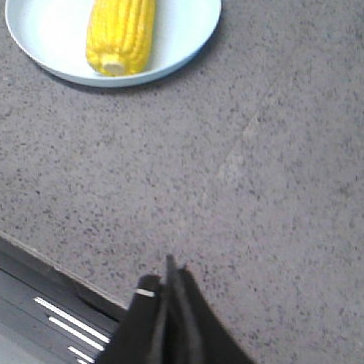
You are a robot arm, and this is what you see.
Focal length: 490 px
Operator: What's the straight distance from the plate located at (187, 33) over to the point at (344, 304)? Answer in a sentence.
Robot: My estimate is 25.1 centimeters.
Operator: ok so the point at (291, 24) and the point at (232, 295), which one is further away from the camera in this shot
Answer in a sentence.
Robot: The more distant is the point at (291, 24).
Operator: Could you figure out which of the plate located at (187, 33) and the point at (282, 247) is farther away? Answer in a sentence.
Robot: The plate located at (187, 33) is further.
Operator: Depth reading at the point at (139, 332)? Tell me briefly.
Robot: Maybe 8.6 centimeters.
Operator: Is the point at (344, 304) more in the foreground than the point at (326, 118)? (Y/N)
Robot: Y.
Operator: what depth is the point at (122, 115) at
Tell me briefly.
Robot: Somewhere near 38.1 centimeters.
